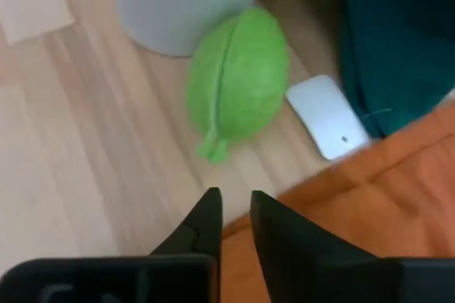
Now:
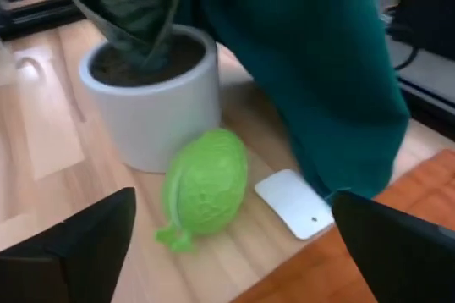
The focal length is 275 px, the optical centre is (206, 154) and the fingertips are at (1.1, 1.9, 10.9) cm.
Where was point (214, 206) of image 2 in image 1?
[262, 114]
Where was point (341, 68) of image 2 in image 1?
out of view
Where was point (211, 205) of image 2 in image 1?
[259, 111]
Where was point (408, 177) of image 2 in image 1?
[453, 105]
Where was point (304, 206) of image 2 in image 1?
[338, 123]
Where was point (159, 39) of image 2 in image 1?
out of view
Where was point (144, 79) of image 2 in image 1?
out of view
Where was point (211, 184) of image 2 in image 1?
[259, 86]
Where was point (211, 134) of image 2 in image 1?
[252, 14]
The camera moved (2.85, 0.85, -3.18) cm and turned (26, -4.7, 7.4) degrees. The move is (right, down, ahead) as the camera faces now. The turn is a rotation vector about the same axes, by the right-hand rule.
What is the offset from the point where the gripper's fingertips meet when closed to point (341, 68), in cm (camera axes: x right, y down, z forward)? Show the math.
Match in image 1: out of view, so can't triangulate
Depth by eye ~ 15.5 cm
Right of the camera = (x - centre x) * depth / focal length = (341 - 206) * 15.5 / 275 = 7.6 cm
Down from the camera = (y - centre y) * depth / focal length = (68 - 154) * 15.5 / 275 = -4.8 cm
Offset = (right, down, depth) - fingertips = (7.6, -4.8, 15.5) - (1.1, 1.9, 10.9) = (6.5, -6.7, 4.6) cm
Between the fingers? no
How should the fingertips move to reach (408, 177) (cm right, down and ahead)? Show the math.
Match in image 1: (453, 105)
Lens distortion: small
Without the rotation = (453, 105) rotated by (-26, 4.7, -7.4) degrees = (495, 197)
Shift in x = 495 - 408 = 87 px
Pixels from centre = 495 - 206 = 289 px
Depth = (focal length * move right - pixels from centre * move ahead) / shift = (275 * 2.85 - 289 * (-3.18)) / 87 = (783.75 - (-919.02)) / 87 = 1702.77 / 87 = 19.6 cm
Right of the camera ~ 14.6 cm
Down from the camera ~ 1.6 cm
Offset = (right, down, depth) - fingertips = (14.6, 1.6, 19.6) - (1.1, 1.9, 10.9) = (13.5, -0.3, 8.7) cm
Between the fingers? no
